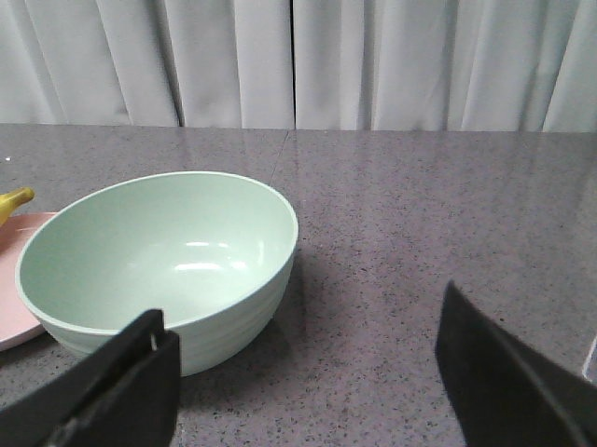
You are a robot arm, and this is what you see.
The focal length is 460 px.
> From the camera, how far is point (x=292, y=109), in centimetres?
That's 74.9 centimetres.
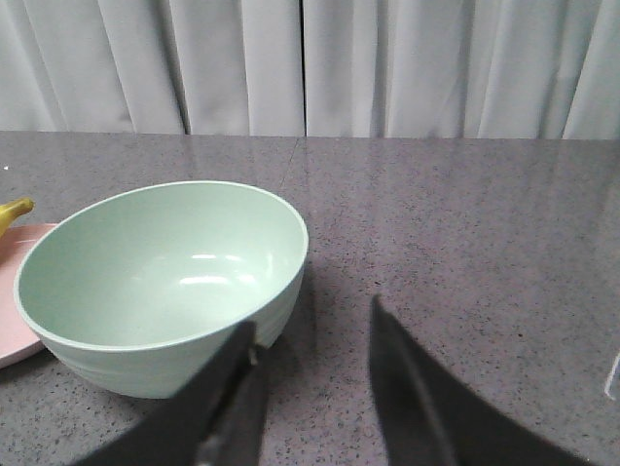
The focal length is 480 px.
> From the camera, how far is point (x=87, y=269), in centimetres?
That's 38.4 centimetres.
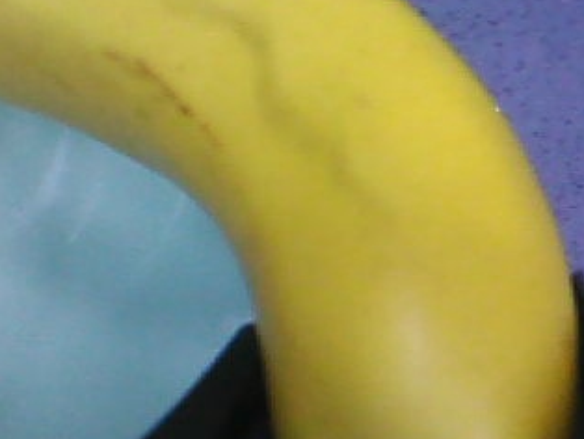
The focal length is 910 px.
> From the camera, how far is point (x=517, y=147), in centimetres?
That's 10.5 centimetres.
